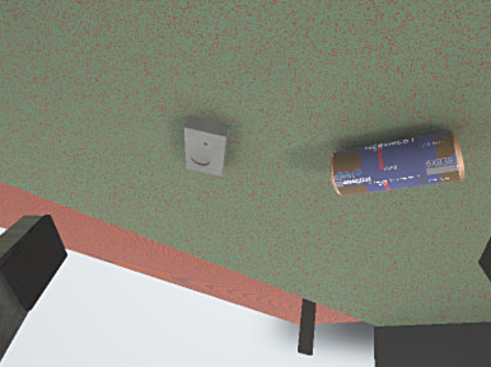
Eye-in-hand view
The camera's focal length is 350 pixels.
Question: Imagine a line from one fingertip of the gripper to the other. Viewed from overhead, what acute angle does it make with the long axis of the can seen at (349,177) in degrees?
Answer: 29 deg.

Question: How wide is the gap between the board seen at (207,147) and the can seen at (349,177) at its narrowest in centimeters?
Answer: 12.2 centimetres.

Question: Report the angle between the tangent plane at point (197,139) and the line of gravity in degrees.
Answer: 90 deg.

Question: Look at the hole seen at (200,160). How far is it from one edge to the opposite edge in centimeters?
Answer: 2.4 centimetres.

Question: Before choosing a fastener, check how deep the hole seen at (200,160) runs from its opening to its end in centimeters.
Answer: 0.3 centimetres.

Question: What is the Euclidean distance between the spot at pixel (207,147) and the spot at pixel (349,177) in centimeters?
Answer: 17.1 centimetres.

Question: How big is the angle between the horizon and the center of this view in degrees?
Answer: 30 deg.

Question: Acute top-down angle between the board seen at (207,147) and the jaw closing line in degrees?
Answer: 81 deg.

